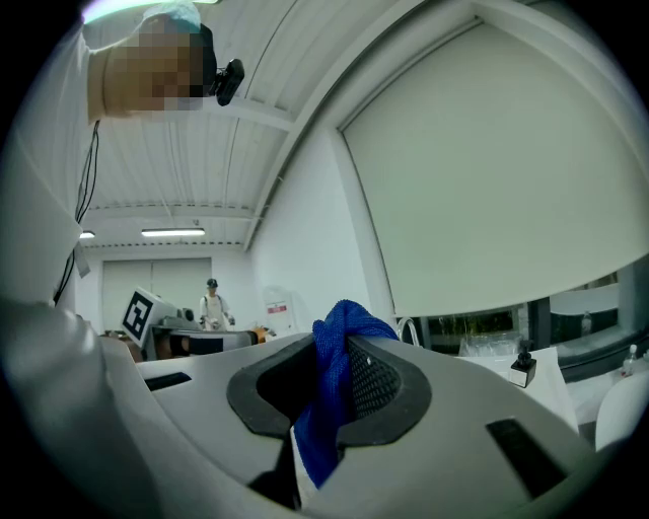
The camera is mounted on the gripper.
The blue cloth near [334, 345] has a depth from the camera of 0.09 metres.
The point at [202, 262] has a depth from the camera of 3.52 metres.
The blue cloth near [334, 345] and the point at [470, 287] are 0.79 metres apart.
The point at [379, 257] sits 0.96 metres from the camera.
